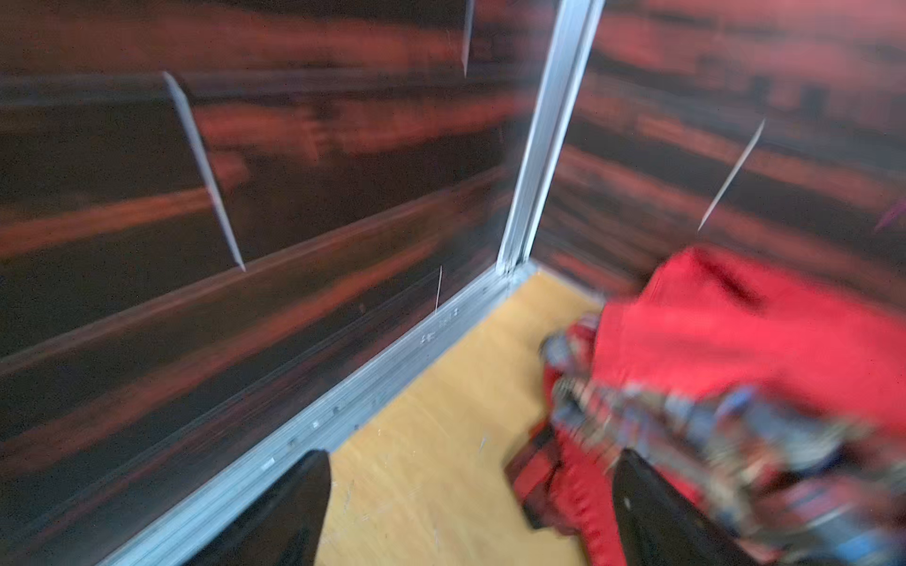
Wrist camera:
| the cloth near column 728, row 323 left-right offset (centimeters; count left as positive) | -26.4 |
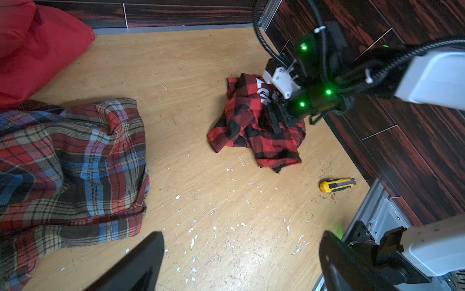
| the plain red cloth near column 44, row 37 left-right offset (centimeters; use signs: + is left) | 29.7 |
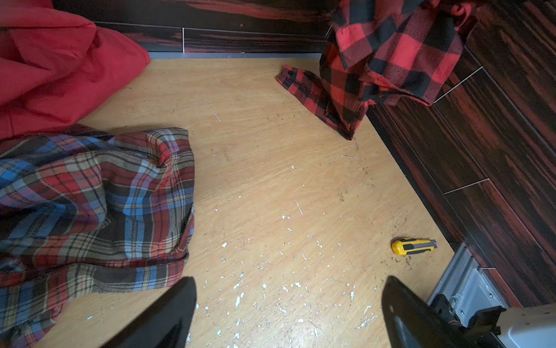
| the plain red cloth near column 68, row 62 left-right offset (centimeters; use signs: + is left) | 27.5 |
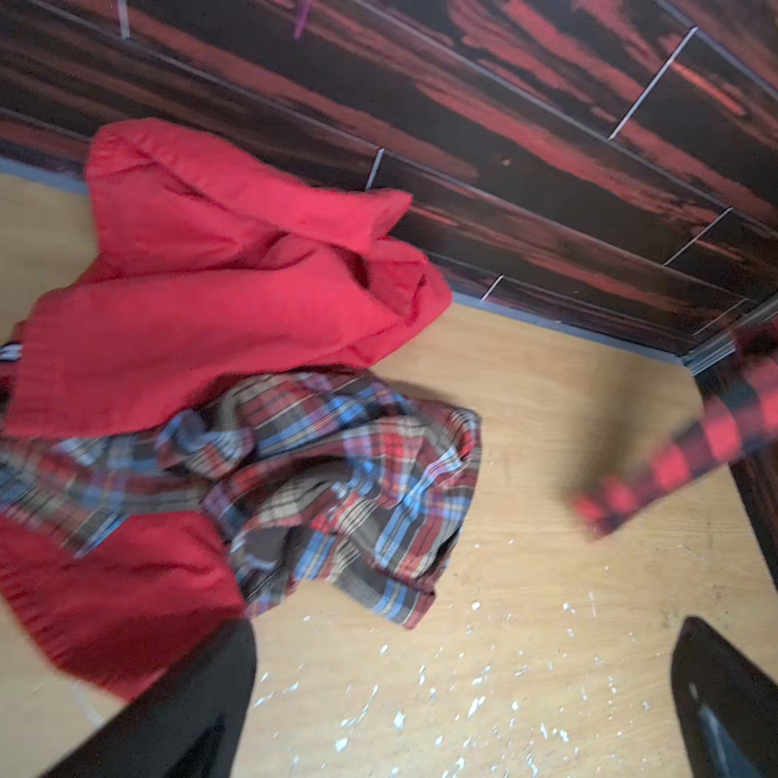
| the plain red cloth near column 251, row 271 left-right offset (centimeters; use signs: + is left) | 16.4 |
